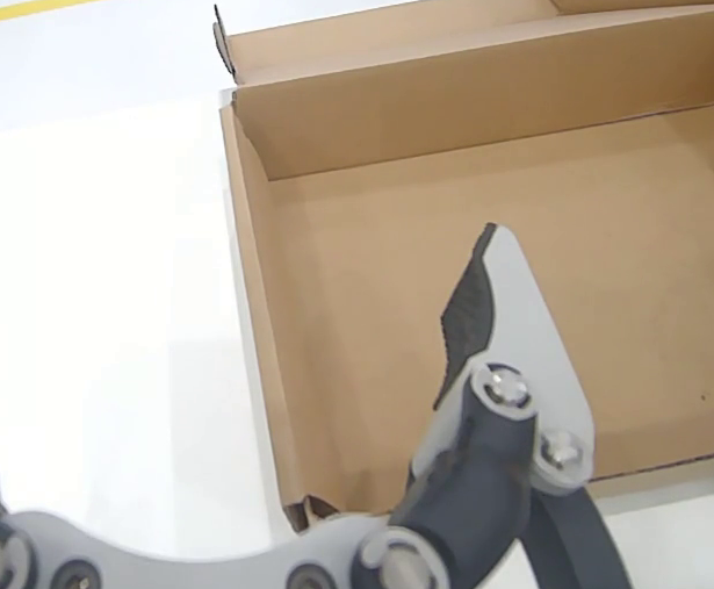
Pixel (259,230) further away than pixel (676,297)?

no

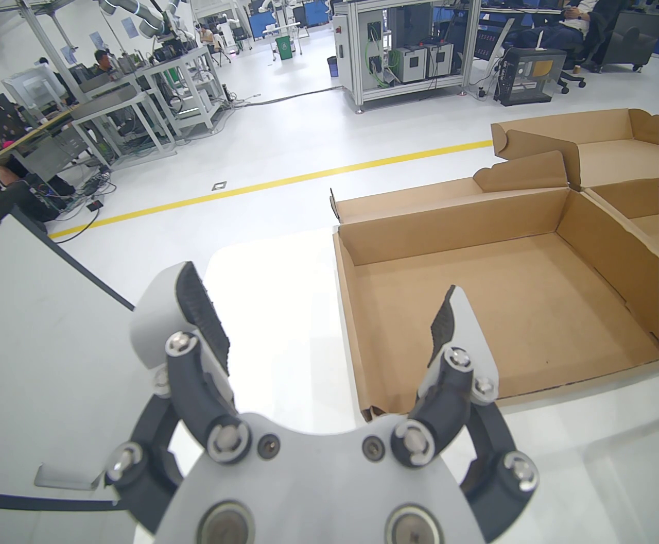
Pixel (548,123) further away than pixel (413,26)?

no

